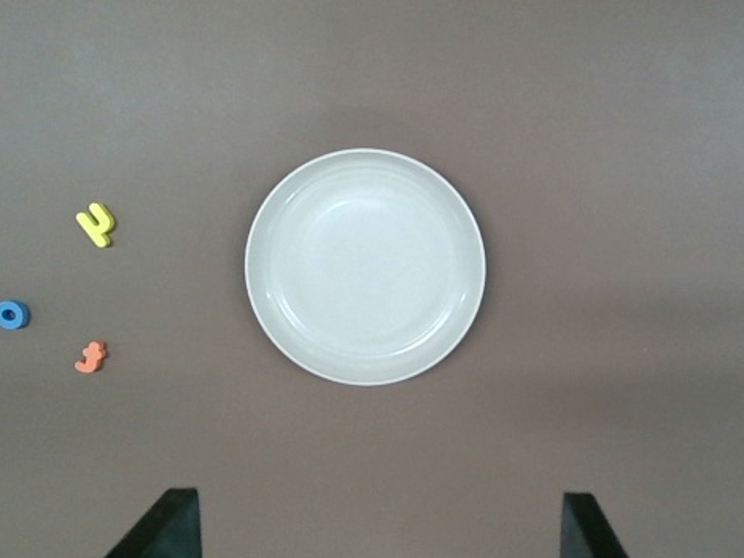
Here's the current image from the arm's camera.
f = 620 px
**How far laterally do the gripper fingers have to travel to be aligned with the beige plate near column 363, row 266, in inches?**
left 1.6

**I need the approach-axis distance from the fingertips to the beige plate near column 363, row 266. Report lengths in inches.**
14.6

